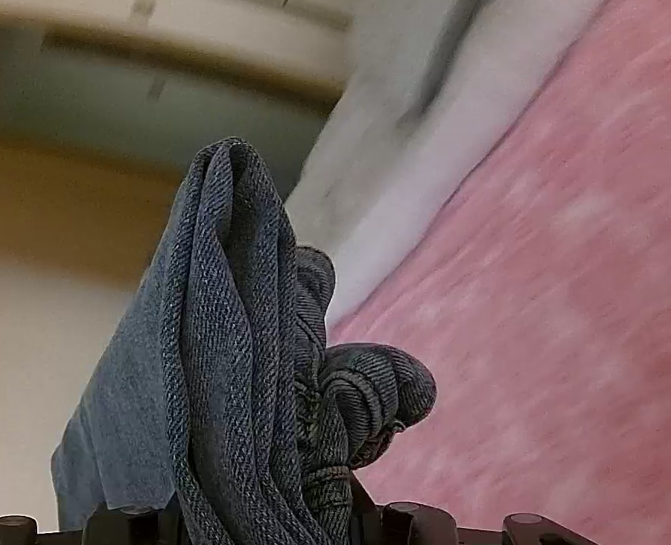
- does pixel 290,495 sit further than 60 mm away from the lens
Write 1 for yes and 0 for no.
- 1
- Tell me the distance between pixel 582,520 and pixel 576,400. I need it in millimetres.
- The vector from pixel 582,520 to pixel 576,400 has a length of 126 mm.
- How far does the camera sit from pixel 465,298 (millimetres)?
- Looking through the camera, pixel 465,298 is about 810 mm away.
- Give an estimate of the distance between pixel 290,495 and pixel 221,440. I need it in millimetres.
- As the crow flies, pixel 290,495 to pixel 221,440 is 17 mm.
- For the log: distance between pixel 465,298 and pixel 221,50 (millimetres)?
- Pixel 221,50 lies at a distance from pixel 465,298 of about 1644 mm.
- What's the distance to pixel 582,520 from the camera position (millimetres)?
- From where the picture was taken, pixel 582,520 is about 474 mm away.
